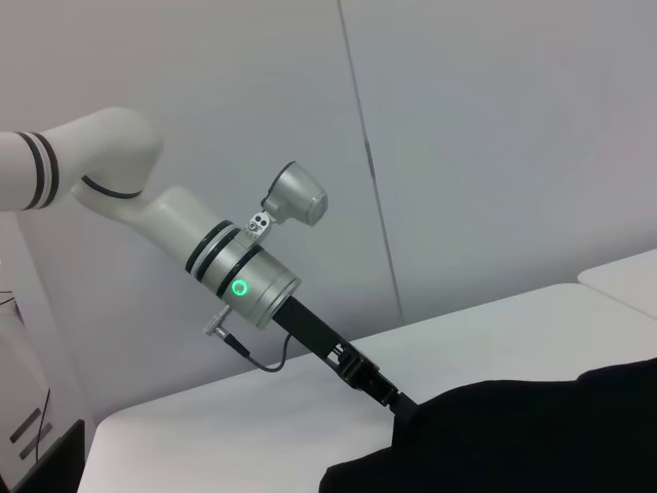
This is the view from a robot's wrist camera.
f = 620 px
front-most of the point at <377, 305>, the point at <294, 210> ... The point at <294, 210>.
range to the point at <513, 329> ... 69 cm.
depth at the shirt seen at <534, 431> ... 50 cm.
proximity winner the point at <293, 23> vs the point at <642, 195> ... The point at <293, 23>.
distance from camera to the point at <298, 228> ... 78 cm.
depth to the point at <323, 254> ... 79 cm.
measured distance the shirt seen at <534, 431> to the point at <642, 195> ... 47 cm.
